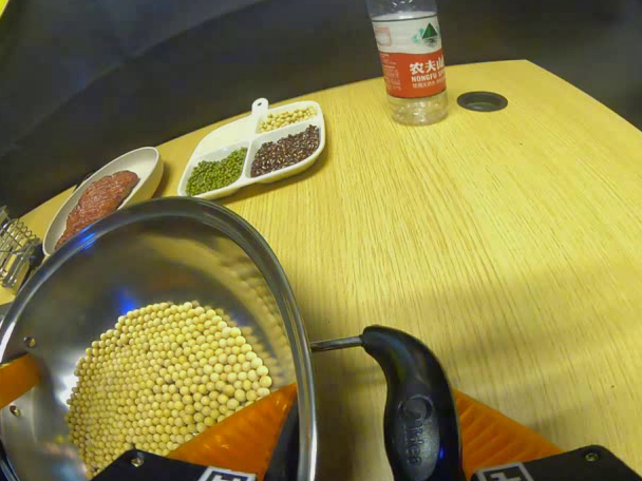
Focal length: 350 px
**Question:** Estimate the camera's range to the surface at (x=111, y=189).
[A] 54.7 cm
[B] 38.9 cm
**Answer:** B

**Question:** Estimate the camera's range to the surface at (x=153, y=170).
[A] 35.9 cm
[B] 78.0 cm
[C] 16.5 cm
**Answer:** A

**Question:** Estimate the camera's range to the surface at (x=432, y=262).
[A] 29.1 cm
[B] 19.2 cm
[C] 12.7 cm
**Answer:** B

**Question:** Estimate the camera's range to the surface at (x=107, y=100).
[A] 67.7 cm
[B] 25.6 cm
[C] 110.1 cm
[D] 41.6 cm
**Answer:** D

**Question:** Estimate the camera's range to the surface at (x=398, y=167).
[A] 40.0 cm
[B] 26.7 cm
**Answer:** B

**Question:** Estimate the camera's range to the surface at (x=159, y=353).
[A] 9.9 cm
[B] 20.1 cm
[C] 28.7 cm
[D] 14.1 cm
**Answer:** B

